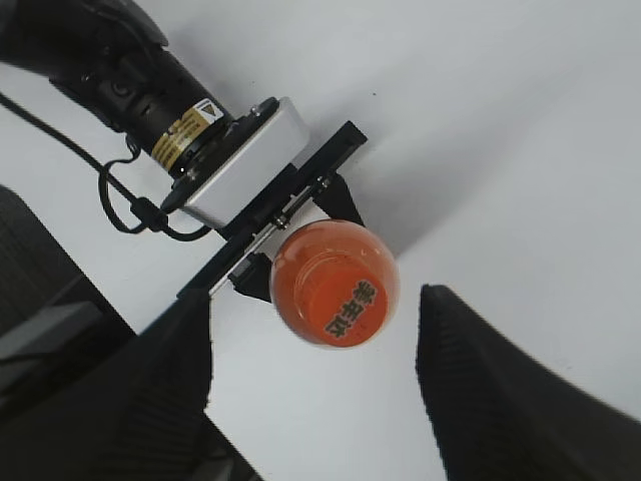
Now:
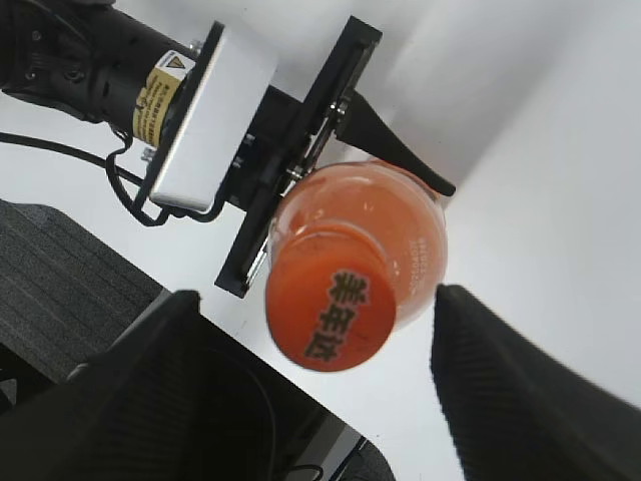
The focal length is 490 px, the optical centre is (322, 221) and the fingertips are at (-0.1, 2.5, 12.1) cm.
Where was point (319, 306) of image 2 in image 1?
[344, 299]
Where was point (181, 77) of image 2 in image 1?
[211, 121]
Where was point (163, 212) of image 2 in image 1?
[142, 224]
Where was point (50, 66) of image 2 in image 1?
[105, 77]
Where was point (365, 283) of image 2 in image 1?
[374, 291]
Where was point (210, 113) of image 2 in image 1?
[252, 160]
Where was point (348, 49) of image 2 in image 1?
[339, 143]
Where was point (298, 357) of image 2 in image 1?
[320, 331]
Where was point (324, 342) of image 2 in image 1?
[340, 323]
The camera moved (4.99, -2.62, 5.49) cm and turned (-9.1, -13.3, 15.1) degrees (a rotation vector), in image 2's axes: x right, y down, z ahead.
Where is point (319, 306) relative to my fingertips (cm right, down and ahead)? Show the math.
In image 1: (344, 299)
Lens distortion: small
Corrected for the turn = (344, 299) rotated by (9.1, 13.3, -15.1) degrees = (469, 199)
Shift in x = 469 − 319 = 150 px
Pixels from centre = 469 − 322 = 147 px
Depth = (focal length × move right − pixels from centre × move ahead) ÷ shift = (490 × 4.99 − 147 × 5.49) ÷ 150 = (2445.1 − 807.03) ÷ 150 = 1638.07 ÷ 150 = 10.9 cm
Right of the camera = (x − centre x) × depth ÷ focal length = (319 − 322) × 10.9 ÷ 490 = -0.1 cm
Down from the camera = (y − centre y) × depth ÷ focal length = (306 − 221) × 10.9 ÷ 490 = 1.9 cm
From the fingertips = (right, down, depth) − fingertips = (-0.1, 1.9, 10.9) − (-0.1, 2.5, 12.1) = (0.0, -0.6, -1.2) cm
If I closed now, would that point be between the fingertips? maybe
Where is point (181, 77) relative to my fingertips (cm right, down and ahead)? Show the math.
In image 1: (211, 121)
Lens distortion: small
Corrected for the turn = (211, 121) rotated by (9.1, 13.3, -15.1) degrees = (291, 60)
Shift in x = 291 − 181 = 110 px
Pixels from centre = 291 − 322 = -31 px
Depth = (focal length × move right − pixels from centre × move ahead) ÷ shift = (490 × 4.99 − (-31) × 5.49) ÷ 110 = (2445.1 − (-170.19)) ÷ 110 = 2615.29 ÷ 110 = 23.8 cm
Right of the camera = (x − centre x) × depth ÷ focal length = (181 − 322) × 23.8 ÷ 490 = -6.8 cm
Down from the camera = (y − centre y) × depth ÷ focal length = (77 − 221) × 23.8 ÷ 490 = -7.0 cm
From the fingertips = (right, down, depth) − fingertips = (-6.8, -7.0, 23.8) − (-0.1, 2.5, 12.1) = (-6.7, -9.5, 11.7) cm
If I closed now, would that point be between the fingertips? no
